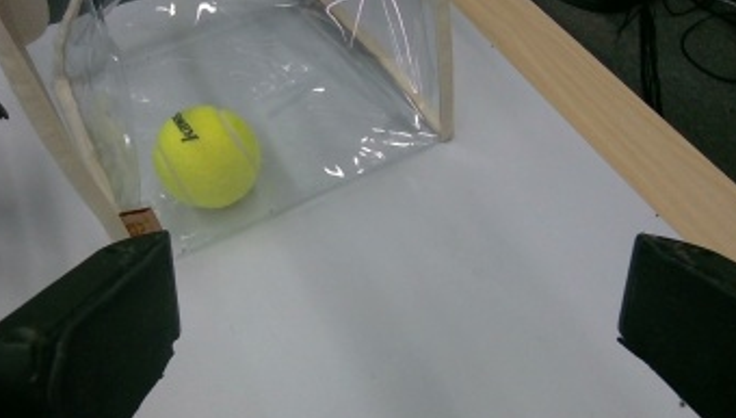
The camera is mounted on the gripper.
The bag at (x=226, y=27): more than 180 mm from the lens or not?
yes
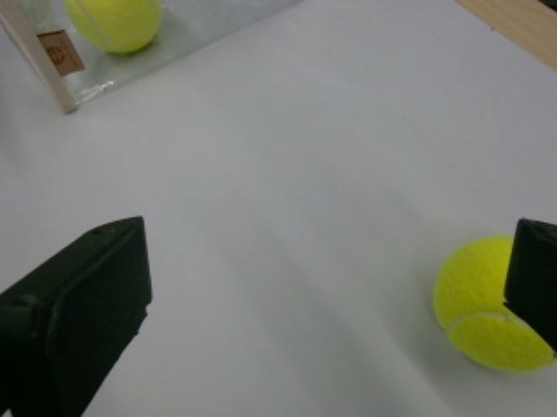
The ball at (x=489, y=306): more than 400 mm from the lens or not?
no
